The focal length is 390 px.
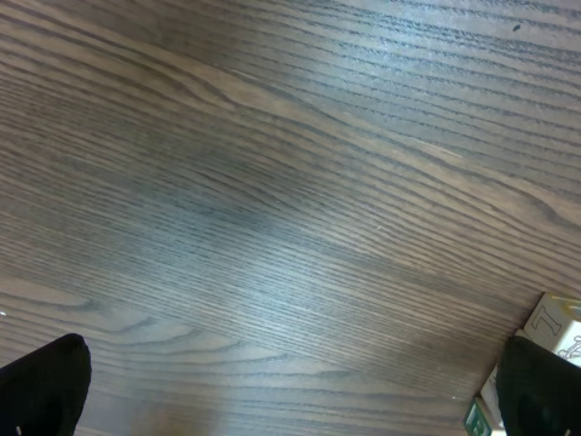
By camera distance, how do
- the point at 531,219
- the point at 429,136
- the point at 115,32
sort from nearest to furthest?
the point at 115,32 → the point at 429,136 → the point at 531,219

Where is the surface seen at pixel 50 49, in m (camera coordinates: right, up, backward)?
(-0.118, 0.083, -0.191)

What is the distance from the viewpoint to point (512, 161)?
217mm

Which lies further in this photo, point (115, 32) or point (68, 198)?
point (68, 198)

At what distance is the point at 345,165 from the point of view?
0.712 ft

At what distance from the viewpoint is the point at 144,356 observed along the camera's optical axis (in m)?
0.271

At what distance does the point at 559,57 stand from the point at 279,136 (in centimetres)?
14.6

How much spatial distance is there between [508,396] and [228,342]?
20.8cm

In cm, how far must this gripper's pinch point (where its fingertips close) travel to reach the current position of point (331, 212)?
14.1

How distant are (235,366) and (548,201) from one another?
22.5cm

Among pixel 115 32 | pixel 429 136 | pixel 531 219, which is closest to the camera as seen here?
pixel 115 32

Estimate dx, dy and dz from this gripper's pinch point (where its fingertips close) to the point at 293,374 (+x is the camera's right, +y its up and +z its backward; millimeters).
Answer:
(4, -78, -184)

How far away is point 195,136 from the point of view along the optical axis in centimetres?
20.9

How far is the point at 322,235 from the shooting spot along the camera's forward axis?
9.22 inches

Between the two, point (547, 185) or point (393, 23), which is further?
point (547, 185)

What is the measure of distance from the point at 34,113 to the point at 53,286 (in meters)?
0.109

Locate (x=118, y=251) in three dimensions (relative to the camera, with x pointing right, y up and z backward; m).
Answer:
(-0.105, -0.020, -0.237)

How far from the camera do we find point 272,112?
205mm

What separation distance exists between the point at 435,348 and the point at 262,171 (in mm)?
172

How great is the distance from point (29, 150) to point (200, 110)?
97 mm

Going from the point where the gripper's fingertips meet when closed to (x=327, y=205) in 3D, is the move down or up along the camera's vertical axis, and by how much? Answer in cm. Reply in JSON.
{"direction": "up", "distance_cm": 4.1}

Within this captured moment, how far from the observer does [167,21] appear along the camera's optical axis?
0.613 ft

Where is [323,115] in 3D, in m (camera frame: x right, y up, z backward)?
(0.017, 0.053, -0.206)

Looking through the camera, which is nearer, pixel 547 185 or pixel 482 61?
pixel 482 61

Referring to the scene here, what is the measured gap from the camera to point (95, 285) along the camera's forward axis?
246 millimetres

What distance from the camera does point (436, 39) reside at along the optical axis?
0.629ft

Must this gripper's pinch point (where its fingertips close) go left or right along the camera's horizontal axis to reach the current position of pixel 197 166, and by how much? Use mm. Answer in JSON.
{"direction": "left", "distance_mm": 49}
